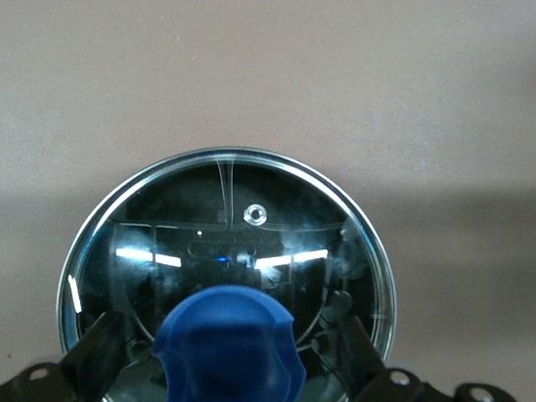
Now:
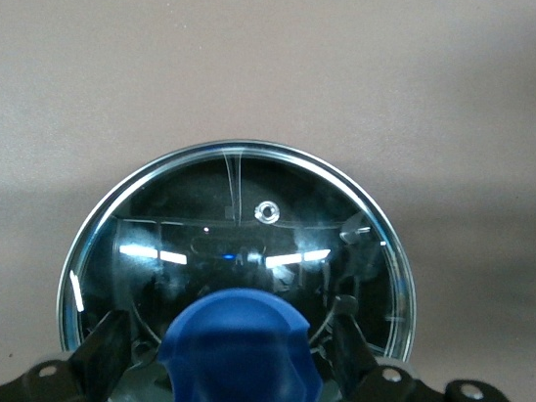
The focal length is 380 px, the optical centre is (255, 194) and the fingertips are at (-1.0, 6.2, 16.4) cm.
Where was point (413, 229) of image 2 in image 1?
[397, 231]
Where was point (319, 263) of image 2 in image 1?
[306, 263]
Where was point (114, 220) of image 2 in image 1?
[111, 224]
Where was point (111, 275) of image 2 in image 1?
[108, 275]
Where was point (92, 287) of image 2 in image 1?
[90, 286]
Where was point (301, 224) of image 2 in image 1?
[288, 226]
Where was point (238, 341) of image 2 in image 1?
[227, 335]
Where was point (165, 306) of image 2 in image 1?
[160, 305]
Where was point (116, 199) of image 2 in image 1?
[113, 203]
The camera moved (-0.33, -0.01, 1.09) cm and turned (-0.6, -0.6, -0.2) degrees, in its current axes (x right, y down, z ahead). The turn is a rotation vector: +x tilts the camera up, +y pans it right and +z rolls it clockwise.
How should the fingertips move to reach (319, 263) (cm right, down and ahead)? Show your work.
Match in image 1: (306, 263)
Lens distortion: small
Corrected for the turn = (306, 263) rotated by (0.6, 0.6, 0.2) degrees = (310, 259)
Disparity in x = 310 - 319 = -9 px, too small to triangulate
Depth: about 18.4 cm
Right of the camera = (x - centre x) * depth / focal length = (319 - 255) * 18.4 / 380 = 3.1 cm
Down from the camera = (y - centre y) * depth / focal length = (263 - 194) * 18.4 / 380 = 3.3 cm
From the fingertips = (right, down, depth) - fingertips = (3.1, 3.3, 18.4) - (-1.0, 6.2, 16.4) = (4.1, -2.9, 2.0) cm
Between the fingers? no
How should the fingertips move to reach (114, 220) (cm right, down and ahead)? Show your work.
Match in image 1: (111, 224)
Lens distortion: small
Corrected for the turn = (111, 224) rotated by (0.6, 0.6, 0.2) degrees = (116, 219)
Disparity in x = 116 - 114 = 2 px, too small to triangulate
Depth: about 17.9 cm
Right of the camera = (x - centre x) * depth / focal length = (114 - 255) * 17.9 / 380 = -6.6 cm
Down from the camera = (y - centre y) * depth / focal length = (220 - 194) * 17.9 / 380 = 1.2 cm
From the fingertips = (right, down, depth) - fingertips = (-6.6, 1.2, 17.9) - (-1.0, 6.2, 16.4) = (-5.6, -5.0, 1.5) cm
Between the fingers? no
